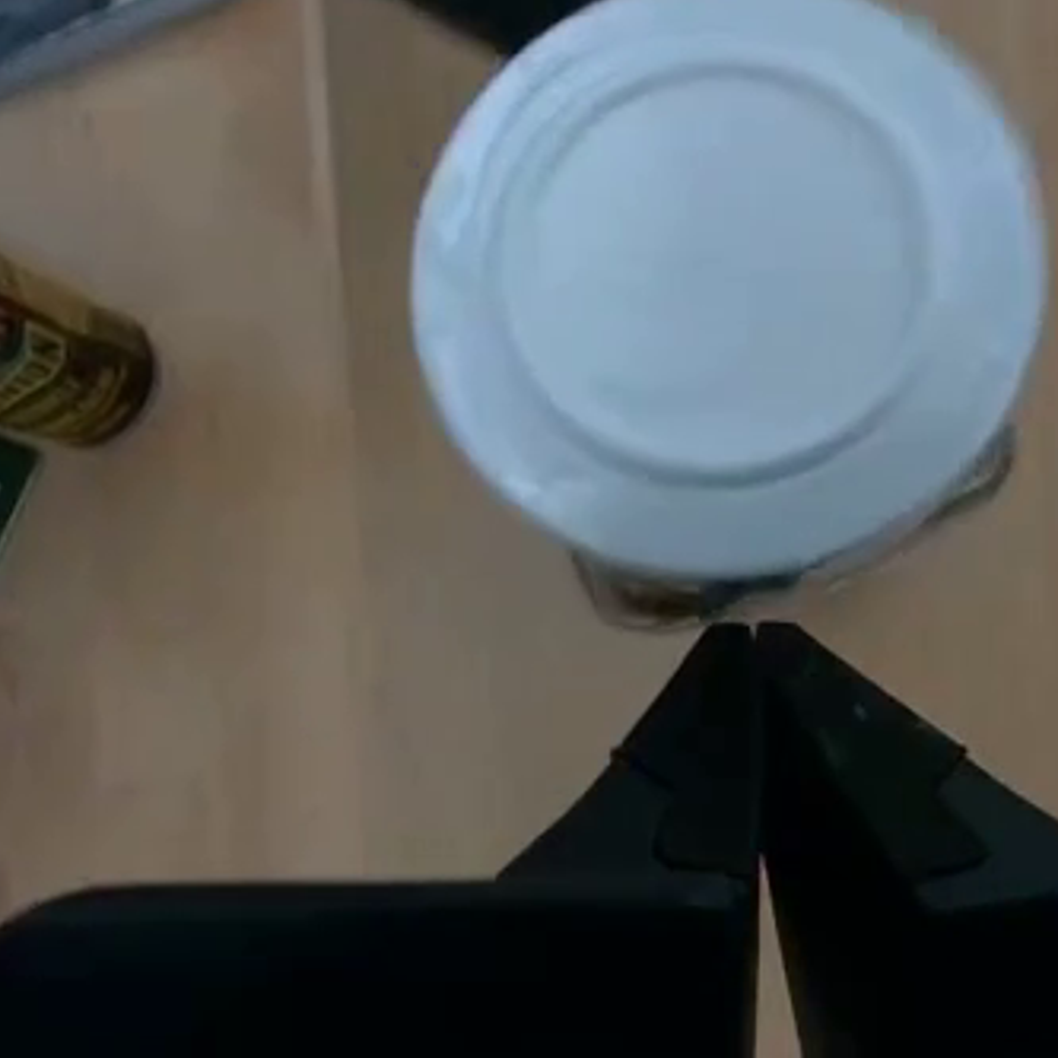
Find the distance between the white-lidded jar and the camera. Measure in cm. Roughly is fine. 8
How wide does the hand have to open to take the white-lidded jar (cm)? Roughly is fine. 5
